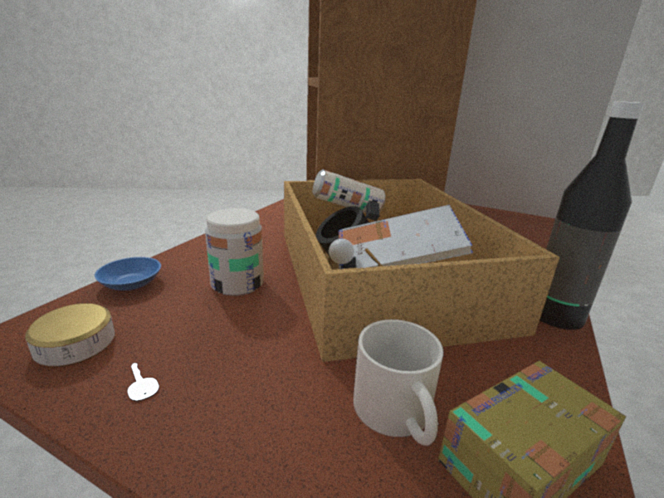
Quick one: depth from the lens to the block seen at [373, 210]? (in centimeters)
67.6
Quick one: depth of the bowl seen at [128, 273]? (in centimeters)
61.8
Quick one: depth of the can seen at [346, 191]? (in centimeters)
69.1
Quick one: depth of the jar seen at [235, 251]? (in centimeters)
54.2
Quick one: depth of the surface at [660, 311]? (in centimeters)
221.1
